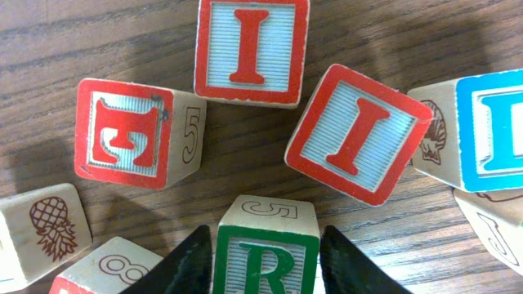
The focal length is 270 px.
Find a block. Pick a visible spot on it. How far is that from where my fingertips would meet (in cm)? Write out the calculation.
Where the fingertips would meet: at (260, 241), depth ≈ 9.5 cm
Block: at (140, 121), depth ≈ 7.6 cm
Forward = object depth - fingertip depth = 7.6 - 9.5 = -1.9 cm
Right of the fingertips ≈ -3.4 cm
Down from the fingertips ≈ -4.1 cm
Total distance = sqrt(forward^2 + right^2 + down^2) = sqrt((-1.9)^2 + (-3.4)^2 + (-4.1)^2) = 5.7 cm
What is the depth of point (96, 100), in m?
0.077
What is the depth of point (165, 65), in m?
0.104
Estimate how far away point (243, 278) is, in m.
0.078
